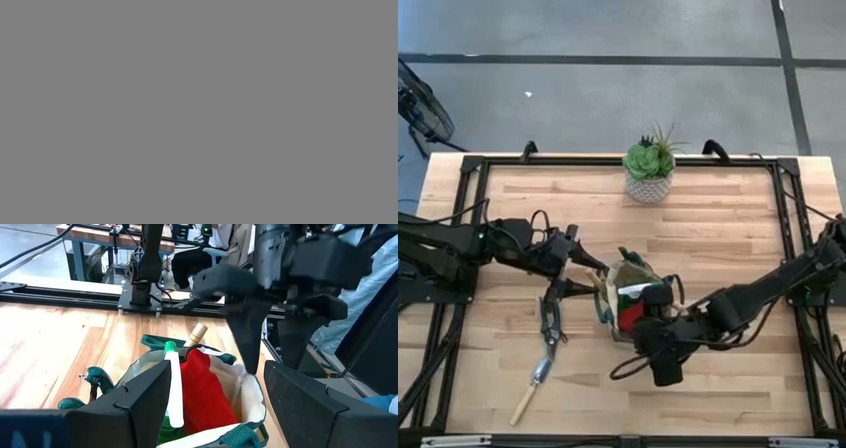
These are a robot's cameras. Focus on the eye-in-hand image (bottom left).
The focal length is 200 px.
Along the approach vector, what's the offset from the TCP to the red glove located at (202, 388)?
11.7 centimetres.
